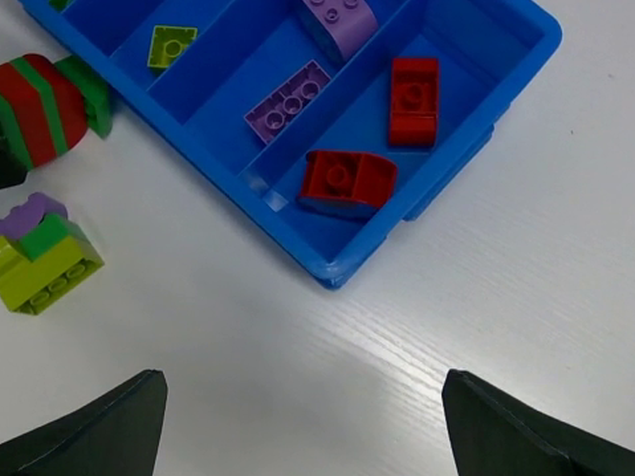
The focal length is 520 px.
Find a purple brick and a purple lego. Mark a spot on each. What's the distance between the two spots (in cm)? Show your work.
Purple brick: pixel (340, 20), depth ≈ 34.2 cm
Purple lego: pixel (272, 114), depth ≈ 35.7 cm
Difference across the image ≈ 7.3 cm
Depth difference = 35.7 − 34.2 = 1.5 cm
Total distance = √(difference across the image² + depth difference²) = √(7.3² + 1.5²) = 7.5 cm
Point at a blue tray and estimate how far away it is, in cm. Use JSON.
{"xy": [491, 37], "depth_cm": 32.9}
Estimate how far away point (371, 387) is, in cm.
35.8
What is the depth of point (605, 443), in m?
0.089
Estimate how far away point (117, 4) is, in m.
0.366
